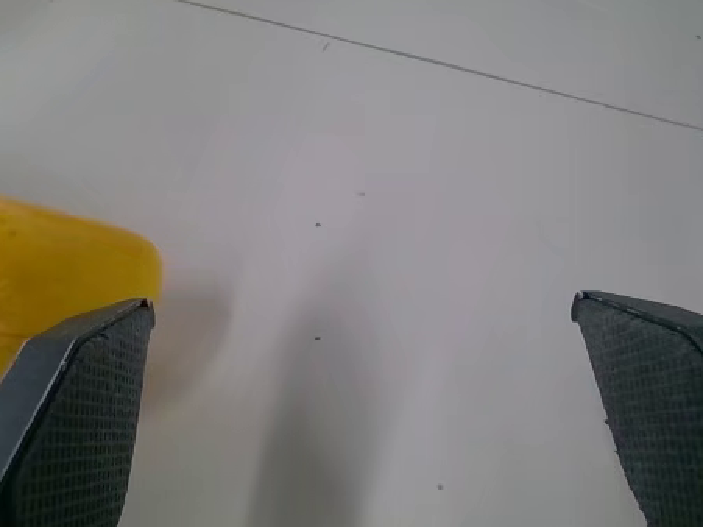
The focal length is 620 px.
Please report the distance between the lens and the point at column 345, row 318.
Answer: Approx. 16.0cm.
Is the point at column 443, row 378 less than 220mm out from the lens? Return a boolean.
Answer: True
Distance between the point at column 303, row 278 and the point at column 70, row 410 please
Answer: Approx. 10.3cm.
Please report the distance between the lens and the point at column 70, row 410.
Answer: Approx. 6.6cm.
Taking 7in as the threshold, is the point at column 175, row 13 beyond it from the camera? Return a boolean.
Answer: True
